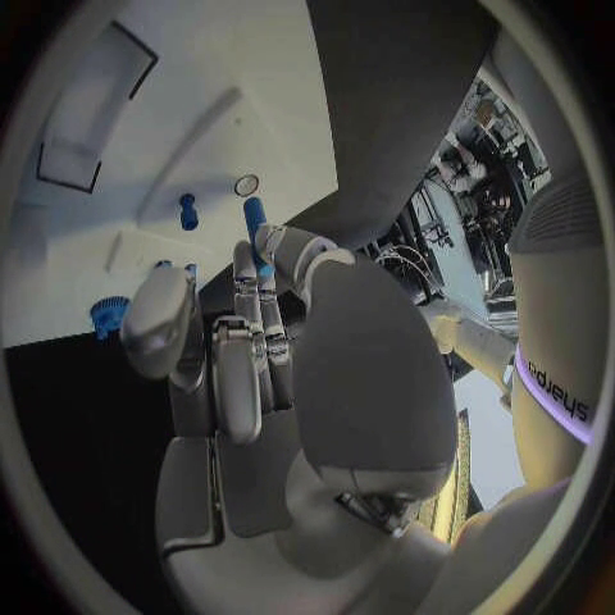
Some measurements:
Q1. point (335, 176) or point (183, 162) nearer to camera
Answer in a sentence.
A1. Out of point (335, 176) and point (183, 162), closest to the camera is point (183, 162).

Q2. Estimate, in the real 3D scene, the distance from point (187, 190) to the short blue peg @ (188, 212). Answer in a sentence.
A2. In the real scene, point (187, 190) and the short blue peg @ (188, 212) are separated by 14 millimeters, point to point.

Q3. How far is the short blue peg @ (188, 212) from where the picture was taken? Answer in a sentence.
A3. The estimated depth of the short blue peg @ (188, 212) from the camera is 104 millimeters.

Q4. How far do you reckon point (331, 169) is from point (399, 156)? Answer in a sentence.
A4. The estimated distance from point (399, 156) to point (331, 169) is 116 millimeters.

